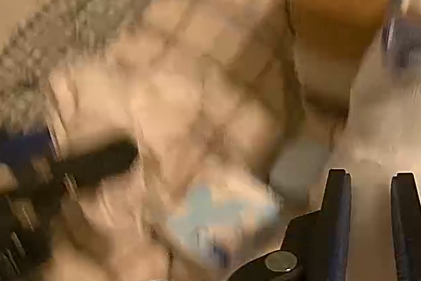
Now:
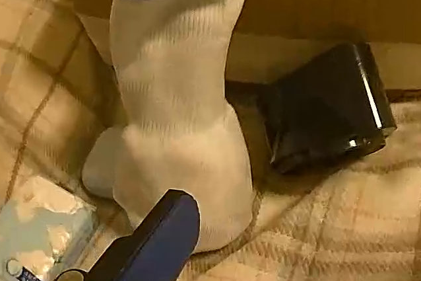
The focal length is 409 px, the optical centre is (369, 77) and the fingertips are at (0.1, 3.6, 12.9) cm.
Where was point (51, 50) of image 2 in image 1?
[245, 66]
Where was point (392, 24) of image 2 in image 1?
out of view
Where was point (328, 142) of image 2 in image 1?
out of view
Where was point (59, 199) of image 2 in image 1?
[251, 191]
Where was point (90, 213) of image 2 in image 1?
[279, 206]
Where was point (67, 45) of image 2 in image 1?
[261, 65]
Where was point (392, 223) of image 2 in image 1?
out of view
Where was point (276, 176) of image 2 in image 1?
out of view
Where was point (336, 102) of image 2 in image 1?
out of view
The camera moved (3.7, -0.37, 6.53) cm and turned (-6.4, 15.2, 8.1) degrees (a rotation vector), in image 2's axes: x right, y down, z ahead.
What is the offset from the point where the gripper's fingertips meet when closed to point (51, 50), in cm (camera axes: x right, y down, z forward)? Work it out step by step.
Same point in image 1: (245, 66)
Lens distortion: too large to triangulate
Estimated depth: about 22.1 cm
Right of the camera: about -22.3 cm
Down from the camera: about -1.9 cm
From the fingertips = (right, down, depth) - fingertips = (-22.3, -1.9, 22.1) - (0.1, 3.6, 12.9) = (-22.4, -5.5, 9.2) cm
Between the fingers? no
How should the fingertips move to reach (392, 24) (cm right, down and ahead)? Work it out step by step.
Same point in image 1: out of view, so can't triangulate
Estimated depth: about 18.9 cm
Right of the camera = (x - centre x) * depth / focal length = (392 - 369) * 18.9 / 409 = 1.1 cm
Down from the camera = (y - centre y) * depth / focal length = (24 - 77) * 18.9 / 409 = -2.4 cm
From the fingertips = (right, down, depth) - fingertips = (1.1, -2.4, 18.9) - (0.1, 3.6, 12.9) = (1.0, -6.0, 6.0) cm
Between the fingers? no
